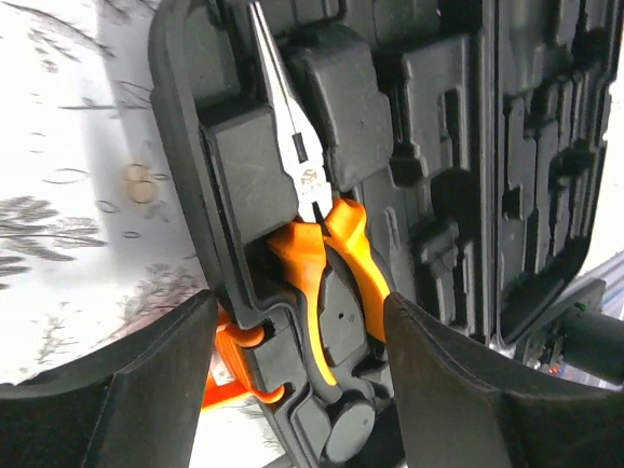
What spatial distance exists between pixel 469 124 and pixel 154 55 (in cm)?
13.7

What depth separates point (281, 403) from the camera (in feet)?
0.519

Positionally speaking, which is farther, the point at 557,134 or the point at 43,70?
the point at 557,134

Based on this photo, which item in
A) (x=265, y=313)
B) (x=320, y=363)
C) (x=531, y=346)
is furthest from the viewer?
(x=531, y=346)

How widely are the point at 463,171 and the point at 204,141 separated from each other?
0.424 ft

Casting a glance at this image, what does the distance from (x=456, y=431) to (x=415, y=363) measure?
2.9 cm

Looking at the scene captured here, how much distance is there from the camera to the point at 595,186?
29.8 centimetres

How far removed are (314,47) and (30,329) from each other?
12.6 cm

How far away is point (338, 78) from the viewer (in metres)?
0.144

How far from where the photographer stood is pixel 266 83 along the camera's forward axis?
130 mm

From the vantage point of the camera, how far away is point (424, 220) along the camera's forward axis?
20.9 cm

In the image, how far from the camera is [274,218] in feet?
0.460

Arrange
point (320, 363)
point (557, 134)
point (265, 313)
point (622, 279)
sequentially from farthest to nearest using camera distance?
1. point (622, 279)
2. point (557, 134)
3. point (320, 363)
4. point (265, 313)

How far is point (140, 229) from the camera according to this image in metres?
0.140

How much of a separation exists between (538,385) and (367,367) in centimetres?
13.3

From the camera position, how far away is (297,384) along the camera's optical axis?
0.161m

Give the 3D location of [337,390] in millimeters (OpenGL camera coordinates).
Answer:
(11, -70, -186)

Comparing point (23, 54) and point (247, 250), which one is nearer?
point (23, 54)

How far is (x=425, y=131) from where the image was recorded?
17.3cm

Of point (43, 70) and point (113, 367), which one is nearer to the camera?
point (113, 367)

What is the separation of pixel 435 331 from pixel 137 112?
0.108 metres

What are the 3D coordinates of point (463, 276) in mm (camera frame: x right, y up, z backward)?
(82, -23, -226)

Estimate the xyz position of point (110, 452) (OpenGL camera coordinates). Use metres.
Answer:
(-0.034, -0.037, -0.069)
